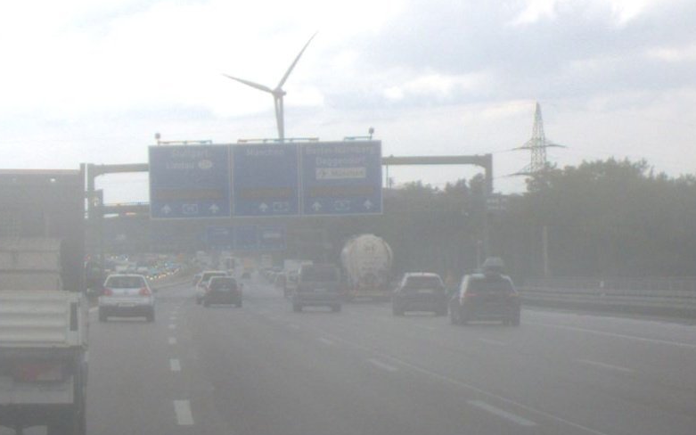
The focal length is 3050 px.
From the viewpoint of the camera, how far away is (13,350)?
20.8m

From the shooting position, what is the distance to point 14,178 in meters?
23.5

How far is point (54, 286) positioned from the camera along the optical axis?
20.8 meters

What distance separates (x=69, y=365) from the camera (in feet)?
69.1
